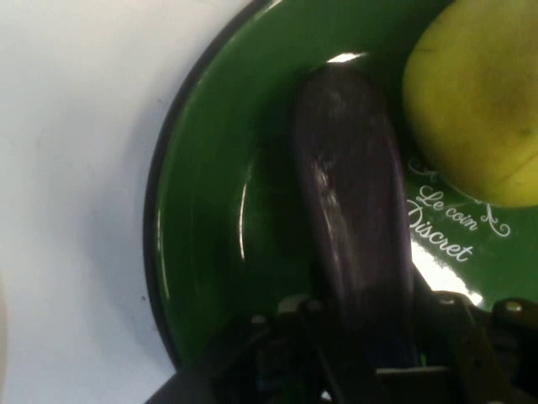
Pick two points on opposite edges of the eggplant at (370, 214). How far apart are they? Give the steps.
True size ≈ 3.0 cm
Endpoints: (312, 227), (406, 207)
Size in pixels = √((406 - 312)² + (227 - 207)²) = 96 px
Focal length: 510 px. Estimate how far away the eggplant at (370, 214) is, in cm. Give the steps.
Depth = focal length × true size / size in pixels = 510 × 3.0 / 96 = 15.9 cm
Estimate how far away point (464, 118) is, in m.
0.167
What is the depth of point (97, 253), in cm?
21.1
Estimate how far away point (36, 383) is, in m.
0.212
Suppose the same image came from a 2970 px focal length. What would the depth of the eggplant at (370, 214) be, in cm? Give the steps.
Depth = focal length × true size / size in pixels = 2970 × 3.0 / 96 = 92.8 cm
